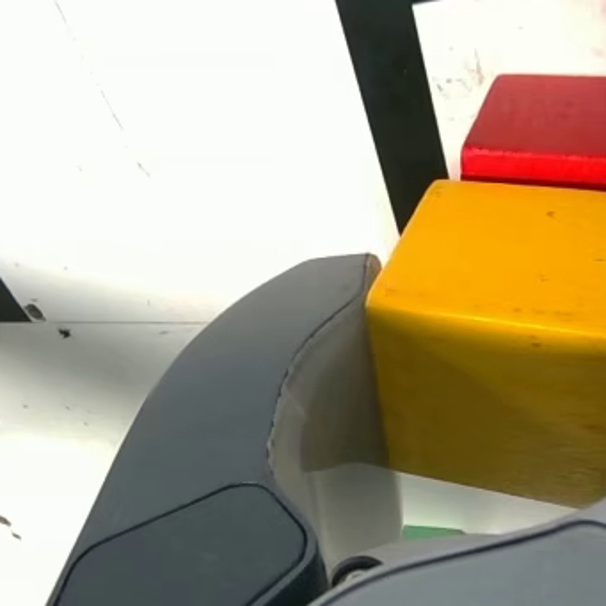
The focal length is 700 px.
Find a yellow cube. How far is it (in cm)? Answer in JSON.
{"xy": [505, 306], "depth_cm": 9.9}
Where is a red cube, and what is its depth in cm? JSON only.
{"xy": [605, 134], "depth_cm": 13.2}
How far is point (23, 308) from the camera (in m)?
0.278
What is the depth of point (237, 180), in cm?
20.4
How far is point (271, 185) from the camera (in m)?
0.201
